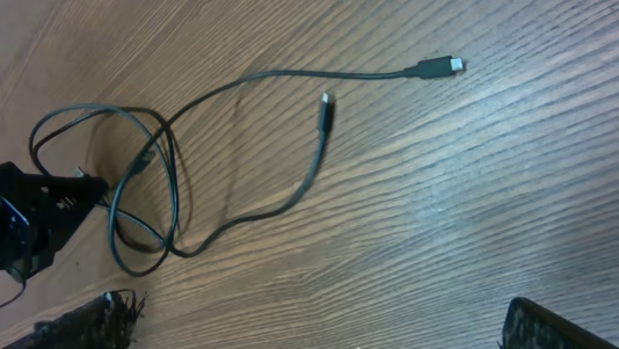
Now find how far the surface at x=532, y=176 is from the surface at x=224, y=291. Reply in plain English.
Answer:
About 0.289 meters, straight-line.
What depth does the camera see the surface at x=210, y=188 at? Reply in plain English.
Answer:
0.379 meters.
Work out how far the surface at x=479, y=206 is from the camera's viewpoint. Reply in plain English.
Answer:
It's roughly 0.246 meters from the lens.
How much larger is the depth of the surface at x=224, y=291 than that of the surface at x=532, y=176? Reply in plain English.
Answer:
0.145 meters more distance.
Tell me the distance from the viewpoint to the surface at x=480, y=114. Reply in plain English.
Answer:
Approximately 0.244 meters.
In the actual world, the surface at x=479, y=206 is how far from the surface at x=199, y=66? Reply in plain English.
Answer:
Somewhere around 0.292 meters.
